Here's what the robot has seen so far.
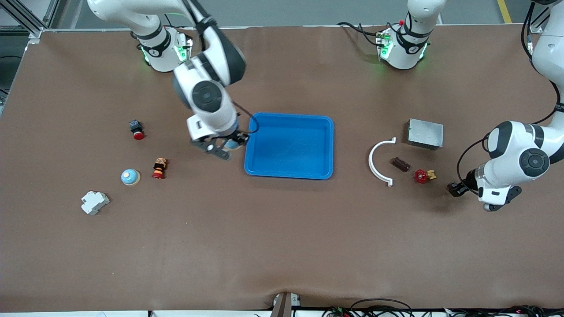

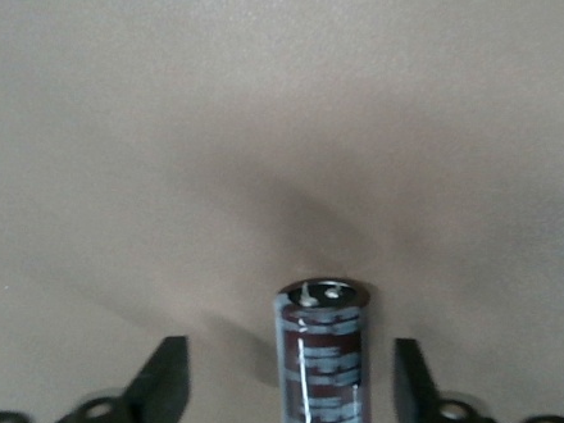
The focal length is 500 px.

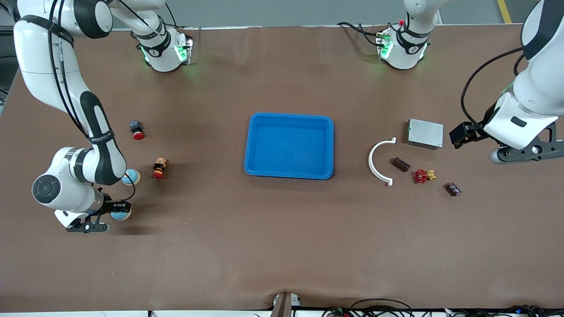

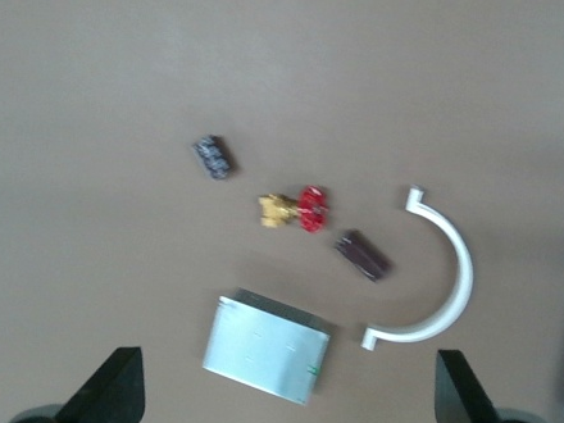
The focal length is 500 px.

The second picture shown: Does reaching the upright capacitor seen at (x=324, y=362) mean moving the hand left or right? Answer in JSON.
{"answer": "right"}

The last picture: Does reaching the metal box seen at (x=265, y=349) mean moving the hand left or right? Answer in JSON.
{"answer": "left"}

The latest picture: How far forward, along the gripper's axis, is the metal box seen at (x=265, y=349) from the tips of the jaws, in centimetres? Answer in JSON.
{"answer_cm": 40.6}

